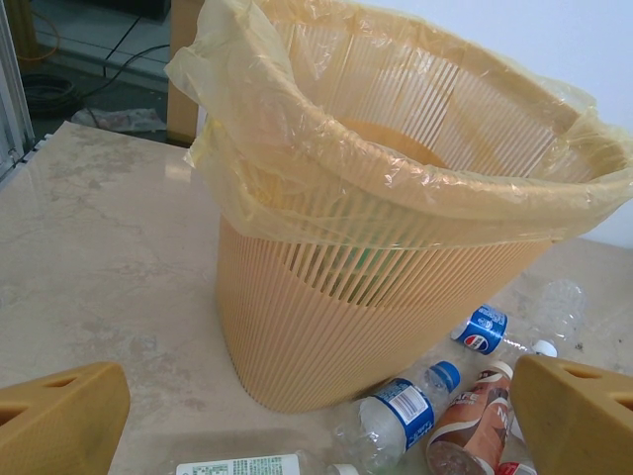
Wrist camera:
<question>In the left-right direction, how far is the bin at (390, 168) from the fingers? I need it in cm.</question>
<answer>Looks like 3cm right.</answer>
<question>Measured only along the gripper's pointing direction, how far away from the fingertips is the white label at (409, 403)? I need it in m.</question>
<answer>The white label at (409, 403) is 0.18m ahead.</answer>
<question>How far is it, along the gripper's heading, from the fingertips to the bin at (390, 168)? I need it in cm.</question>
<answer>Something like 8cm.</answer>
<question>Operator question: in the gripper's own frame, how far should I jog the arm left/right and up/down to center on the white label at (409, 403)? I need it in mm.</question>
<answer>You'd move 87mm right and 220mm down.</answer>
